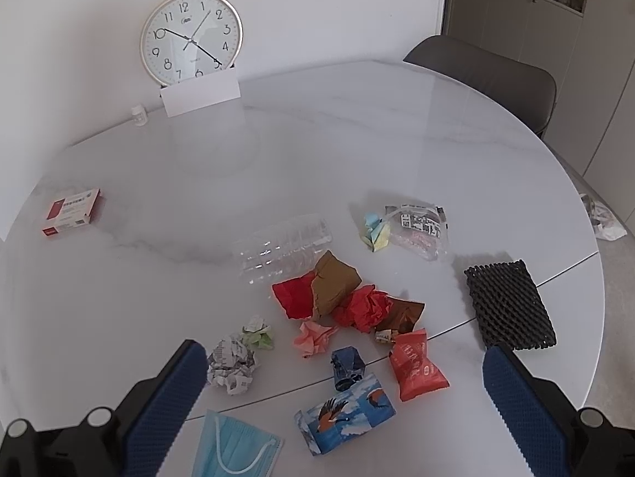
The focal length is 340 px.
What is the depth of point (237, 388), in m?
0.339
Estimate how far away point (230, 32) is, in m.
0.654
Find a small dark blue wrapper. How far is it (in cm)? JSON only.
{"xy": [348, 365], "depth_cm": 33.7}
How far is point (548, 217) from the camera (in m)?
0.505
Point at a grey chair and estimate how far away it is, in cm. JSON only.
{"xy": [488, 79], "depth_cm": 80.1}
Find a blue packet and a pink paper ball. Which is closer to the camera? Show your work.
Blue packet: at (346, 415), depth ≈ 31.0 cm
Pink paper ball: at (315, 337), depth ≈ 37.3 cm
Depths: 31.0 < 37.3
Closer: blue packet
